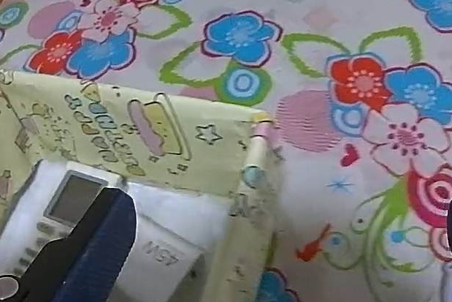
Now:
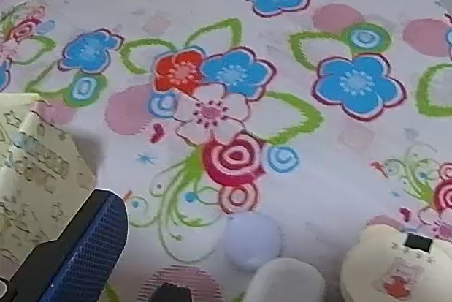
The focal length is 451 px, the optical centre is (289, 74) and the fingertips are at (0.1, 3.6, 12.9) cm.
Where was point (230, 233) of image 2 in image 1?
[446, 282]
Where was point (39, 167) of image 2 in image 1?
[259, 205]
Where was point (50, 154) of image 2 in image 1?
[268, 188]
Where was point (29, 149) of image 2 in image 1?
[259, 187]
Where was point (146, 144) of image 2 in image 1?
[336, 166]
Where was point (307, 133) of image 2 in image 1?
out of view
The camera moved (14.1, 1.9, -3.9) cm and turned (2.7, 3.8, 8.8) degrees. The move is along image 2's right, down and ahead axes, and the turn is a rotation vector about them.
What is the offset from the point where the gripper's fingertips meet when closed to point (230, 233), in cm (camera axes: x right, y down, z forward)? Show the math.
Same point in image 1: (446, 282)
Lens distortion: too large to triangulate
Depth ≈ 28.0 cm
Right of the camera ≈ -3.8 cm
Down from the camera ≈ 10.4 cm
Offset = (right, down, depth) − fingertips = (-3.8, 10.4, 28.0) − (0.1, 3.6, 12.9) = (-3.9, 6.8, 15.1) cm
If I closed now, would that point be between the fingertips? no
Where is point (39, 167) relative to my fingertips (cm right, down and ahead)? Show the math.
Same point in image 1: (259, 205)
Lens distortion: too large to triangulate
Depth ≈ 24.8 cm
Right of the camera ≈ -15.7 cm
Down from the camera ≈ 5.8 cm
Offset = (right, down, depth) − fingertips = (-15.7, 5.8, 24.8) − (0.1, 3.6, 12.9) = (-15.8, 2.2, 11.9) cm
If I closed now, would that point be between the fingertips? no
